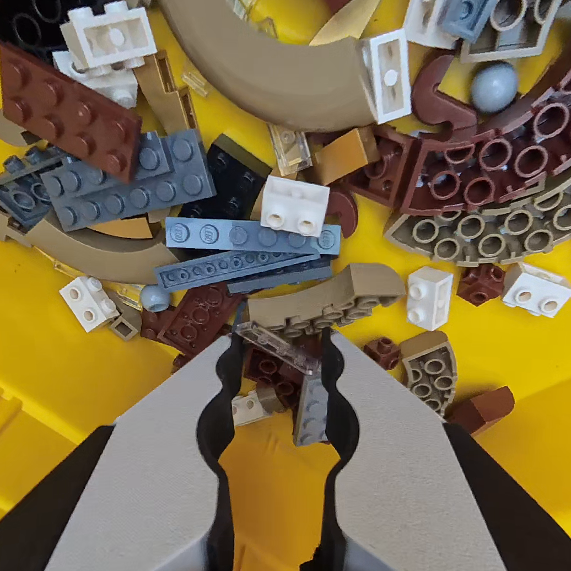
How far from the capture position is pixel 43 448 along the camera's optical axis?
121 mm

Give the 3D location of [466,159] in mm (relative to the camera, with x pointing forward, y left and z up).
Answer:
(107, -40, 25)

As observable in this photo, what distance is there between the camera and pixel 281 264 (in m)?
0.13

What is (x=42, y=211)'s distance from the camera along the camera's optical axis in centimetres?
14.6

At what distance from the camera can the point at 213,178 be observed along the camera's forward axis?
0.13 meters

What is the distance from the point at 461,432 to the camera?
0.287 feet

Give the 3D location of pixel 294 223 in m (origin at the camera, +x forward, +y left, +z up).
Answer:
(0.119, -0.002, 0.013)

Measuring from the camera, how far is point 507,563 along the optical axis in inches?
2.33

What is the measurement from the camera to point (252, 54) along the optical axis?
10.6 cm

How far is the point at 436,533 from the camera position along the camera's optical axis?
6.4cm

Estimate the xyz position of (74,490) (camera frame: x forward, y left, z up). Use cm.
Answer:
(7.3, 3.8, -3.8)

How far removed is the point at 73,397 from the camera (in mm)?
134
